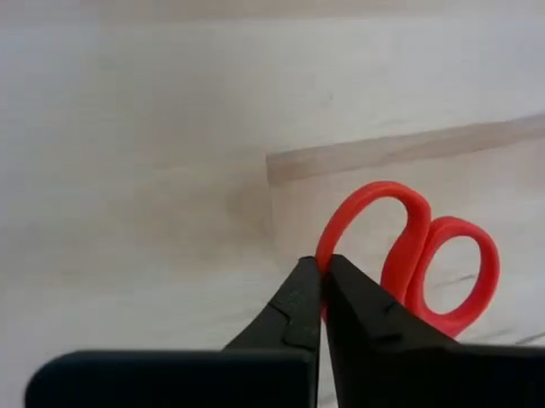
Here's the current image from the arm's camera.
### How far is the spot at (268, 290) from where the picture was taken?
around 14.1 cm

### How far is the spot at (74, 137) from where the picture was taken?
around 11.0 cm

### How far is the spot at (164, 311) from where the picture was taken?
around 13.0 cm

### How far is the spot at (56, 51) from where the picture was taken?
around 10.4 cm

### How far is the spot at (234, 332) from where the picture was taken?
around 14.1 cm

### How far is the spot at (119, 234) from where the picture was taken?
around 12.0 cm

